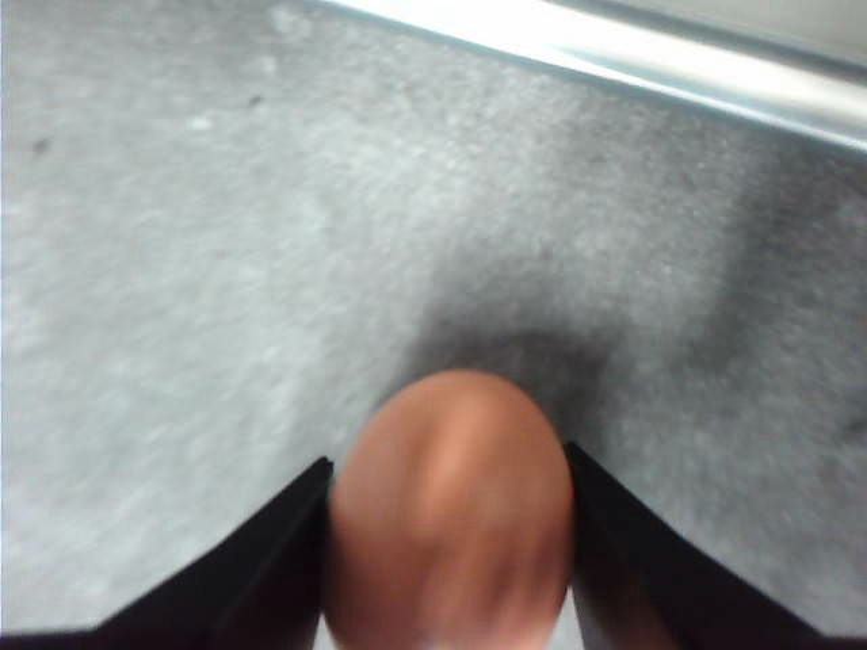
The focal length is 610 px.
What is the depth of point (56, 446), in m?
0.15
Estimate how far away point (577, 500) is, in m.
0.10
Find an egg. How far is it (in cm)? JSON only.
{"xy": [450, 500], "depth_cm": 8.6}
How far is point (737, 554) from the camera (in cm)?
12.4
